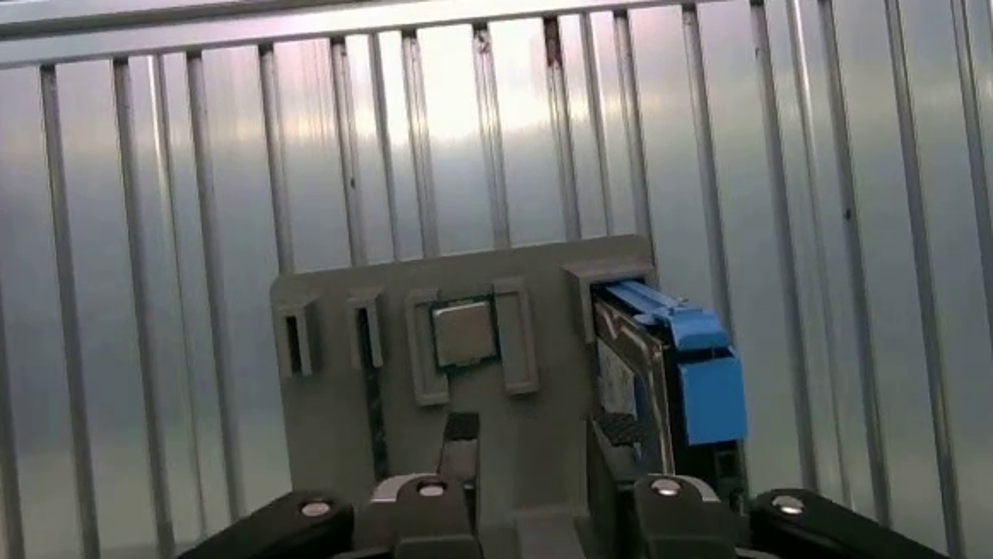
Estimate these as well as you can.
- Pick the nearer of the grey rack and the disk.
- the disk
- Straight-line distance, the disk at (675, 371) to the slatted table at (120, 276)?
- 30.3 cm
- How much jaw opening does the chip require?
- 3.2 cm
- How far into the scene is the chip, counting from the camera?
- 35.7 cm
